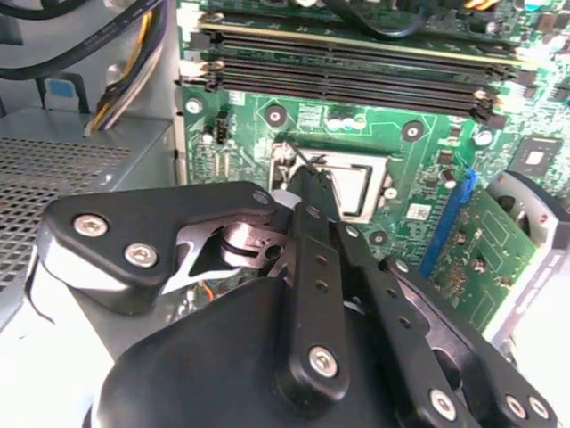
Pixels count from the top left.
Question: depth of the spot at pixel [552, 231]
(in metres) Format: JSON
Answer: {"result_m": 0.14}

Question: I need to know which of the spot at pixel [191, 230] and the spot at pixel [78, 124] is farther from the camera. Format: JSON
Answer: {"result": "spot at pixel [78, 124]"}

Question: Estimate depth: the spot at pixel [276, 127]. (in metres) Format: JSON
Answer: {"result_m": 0.19}

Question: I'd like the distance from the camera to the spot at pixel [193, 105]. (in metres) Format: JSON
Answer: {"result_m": 0.19}

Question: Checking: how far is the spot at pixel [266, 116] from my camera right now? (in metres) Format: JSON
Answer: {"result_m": 0.19}

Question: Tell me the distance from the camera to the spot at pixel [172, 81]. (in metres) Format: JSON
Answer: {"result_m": 0.19}

